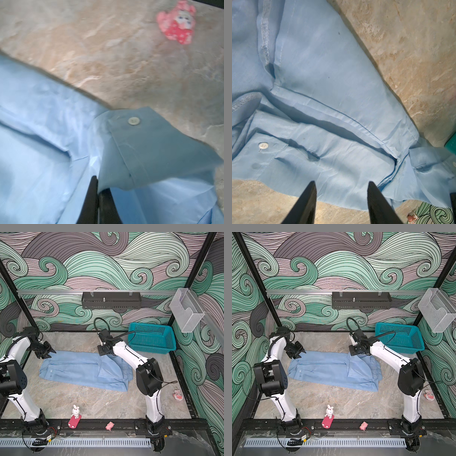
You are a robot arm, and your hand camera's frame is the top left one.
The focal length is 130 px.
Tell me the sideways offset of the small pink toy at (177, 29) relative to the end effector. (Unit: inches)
From here, 5.2 inches to the right.
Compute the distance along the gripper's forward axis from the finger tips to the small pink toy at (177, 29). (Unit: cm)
Looks like 17.4 centimeters.
